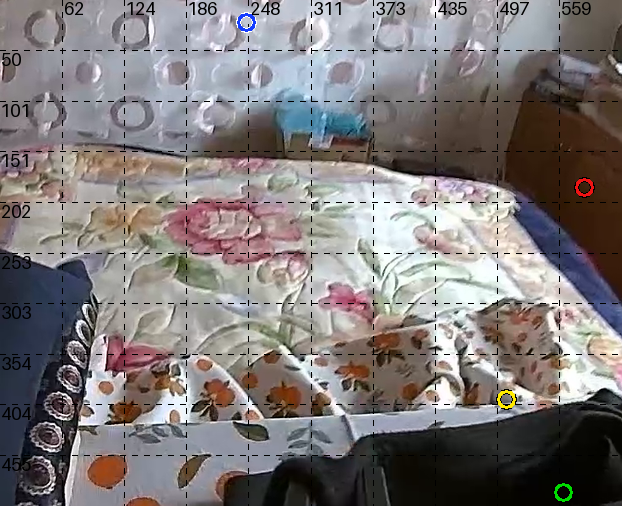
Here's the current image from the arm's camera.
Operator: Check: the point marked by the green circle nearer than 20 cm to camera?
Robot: yes
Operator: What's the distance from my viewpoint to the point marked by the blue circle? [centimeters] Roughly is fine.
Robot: Approximately 166 cm.
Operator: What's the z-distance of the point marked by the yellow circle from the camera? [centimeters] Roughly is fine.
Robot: The camera is 55 cm from the point marked by the yellow circle.
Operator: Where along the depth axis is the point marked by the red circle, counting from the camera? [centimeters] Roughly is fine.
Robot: Somewhere near 167 cm.
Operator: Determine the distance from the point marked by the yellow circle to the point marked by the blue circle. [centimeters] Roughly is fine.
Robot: About 153 cm apart.
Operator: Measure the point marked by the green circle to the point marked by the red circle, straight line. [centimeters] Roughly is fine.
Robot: Best guess: 179 cm.
